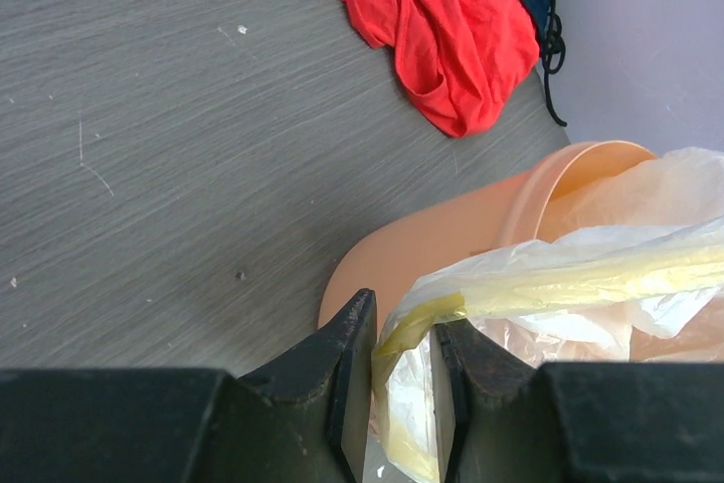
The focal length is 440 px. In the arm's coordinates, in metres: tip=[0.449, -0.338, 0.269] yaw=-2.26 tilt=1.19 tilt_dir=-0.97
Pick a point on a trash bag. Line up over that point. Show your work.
Trash bag: at (682, 272)
Where the gripper would land: (400, 296)
Gap right in the picture ≈ 0.046 m
Gap up in the picture ≈ 0.003 m
Picture right, in the arm's axes = (cos(yaw), sin(yaw)) = (cos(-2.26), sin(-2.26)) = (-0.636, -0.772)
Picture up, in the arm's axes = (-sin(yaw), cos(yaw)) = (0.772, -0.636)
Move = gap right * picture right + gap up * picture up = 0.046 * (-0.636, -0.772) + 0.003 * (0.772, -0.636) = (-0.027, -0.037) m
Target = tip + move = (0.449, -0.338) + (-0.027, -0.037) = (0.422, -0.375) m
Length of the move = sqrt((-0.027)^2 + (-0.037)^2) = 0.046 m
Already lined up (within 0.02 m)? 0.046 >= 0.02, so no
